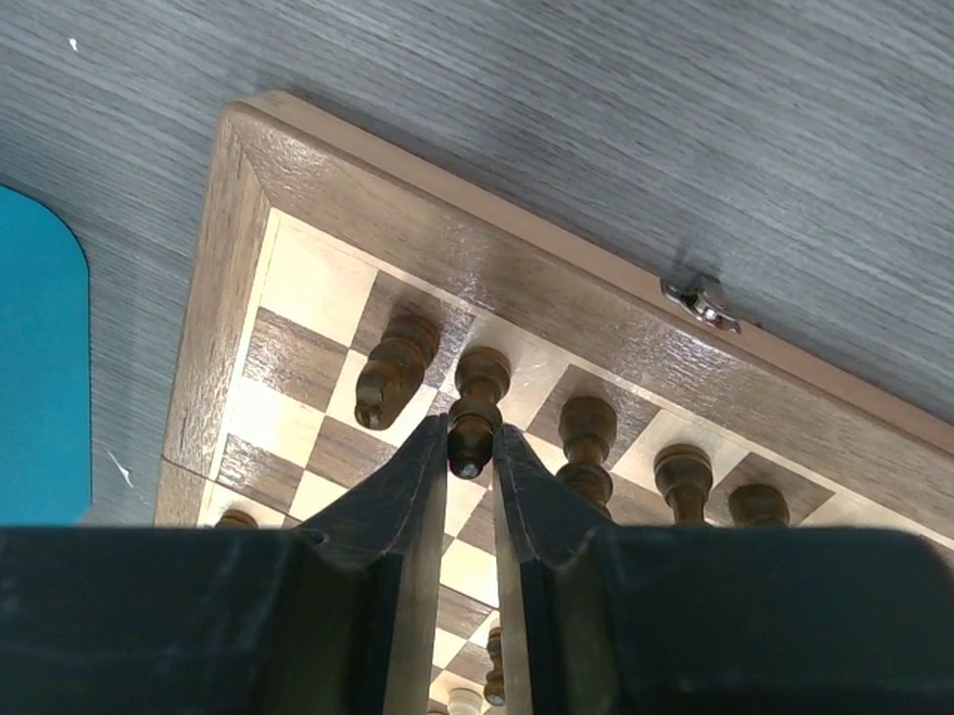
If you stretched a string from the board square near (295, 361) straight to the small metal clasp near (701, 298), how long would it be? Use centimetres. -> 12.5 centimetres
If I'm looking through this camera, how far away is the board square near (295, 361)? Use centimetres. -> 18.8 centimetres
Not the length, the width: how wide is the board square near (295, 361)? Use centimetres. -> 3.0 centimetres
